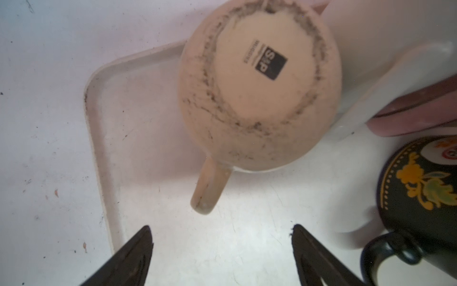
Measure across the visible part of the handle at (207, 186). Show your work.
Real size ≈ 1.7 cm
Edges: (197, 181), (221, 193)
Size in pixels = √((221 - 197)² + (193 - 181)²) = 27 px
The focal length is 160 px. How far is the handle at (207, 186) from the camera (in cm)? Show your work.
Depth = focal length · real size / size in pixels = 160 · 1.7 / 27 = 10.1 cm
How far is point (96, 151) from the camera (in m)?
0.168
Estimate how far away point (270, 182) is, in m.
0.156
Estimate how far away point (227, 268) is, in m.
0.159
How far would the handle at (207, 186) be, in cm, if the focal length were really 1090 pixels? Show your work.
Depth = focal length · real size / size in pixels = 1090 · 1.7 / 27 = 68.6 cm
